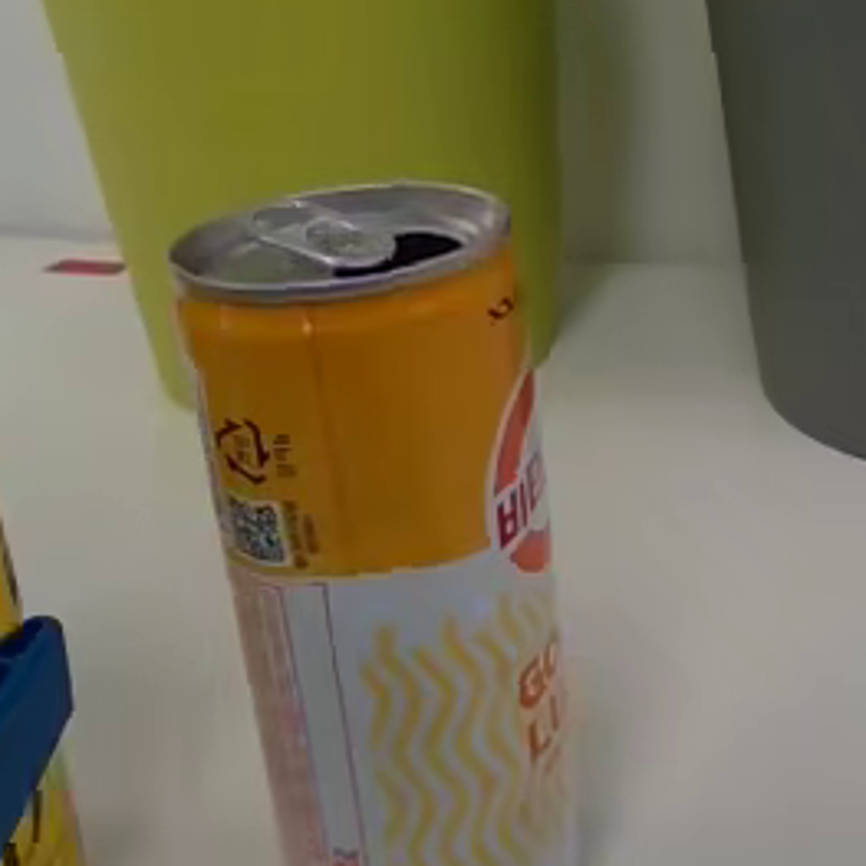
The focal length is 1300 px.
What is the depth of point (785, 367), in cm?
41.3
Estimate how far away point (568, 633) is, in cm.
32.2
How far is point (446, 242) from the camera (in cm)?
18.6
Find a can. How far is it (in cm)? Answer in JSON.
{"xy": [370, 436], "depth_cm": 18.0}
